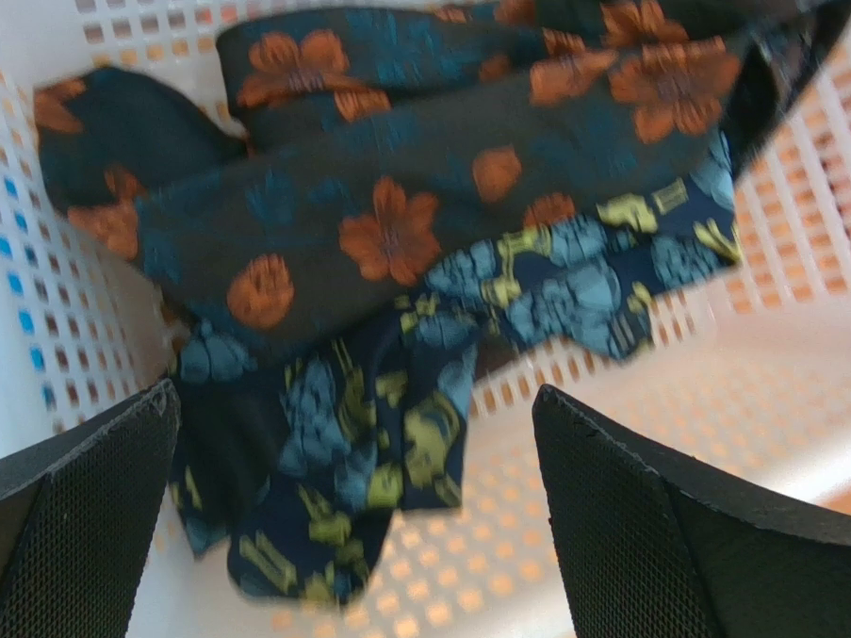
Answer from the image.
Q: Quick one: is the fabric at 481,195 leftward of the tool tip?
A: No
Q: Distance from the jaw tips to the fabric at 481,195 along the approach axis?
A: 105 mm ahead.
